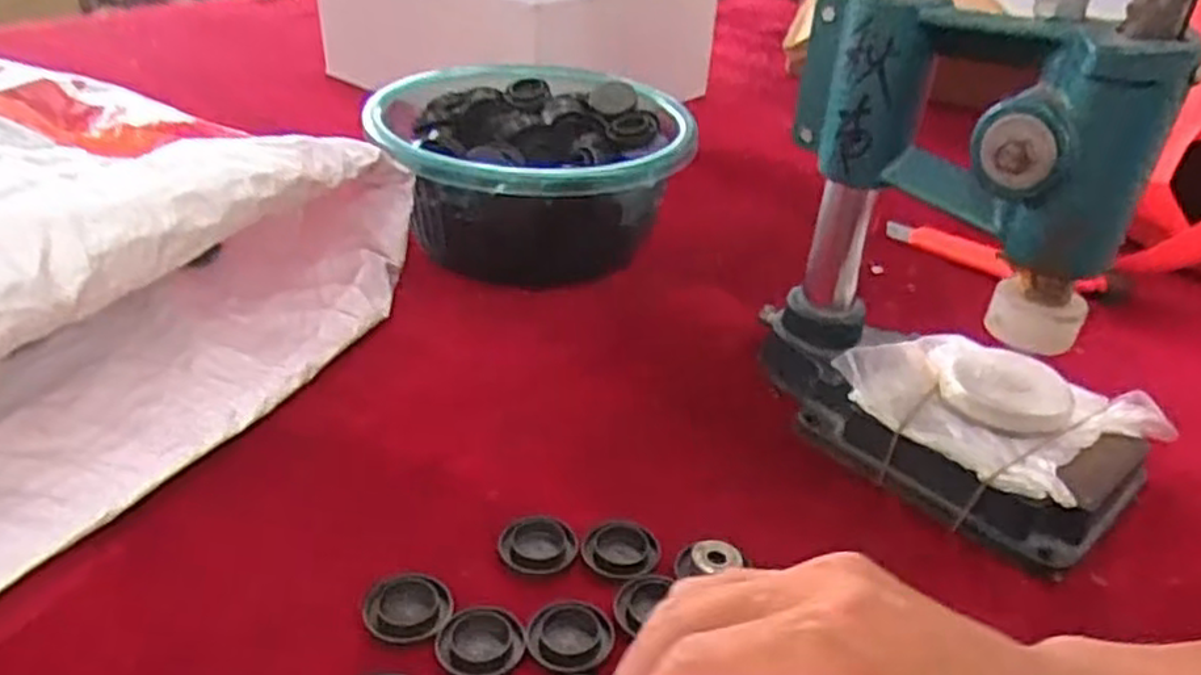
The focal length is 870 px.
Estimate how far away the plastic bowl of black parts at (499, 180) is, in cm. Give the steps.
Endpoints: (363, 132), (699, 132)
Physical size ≈ 23.1 cm
Apparent size = 699 - 363 = 336 px
Depth = focal length * physical size / apparent size = 870 * 23.1 / 336 = 59.8 cm
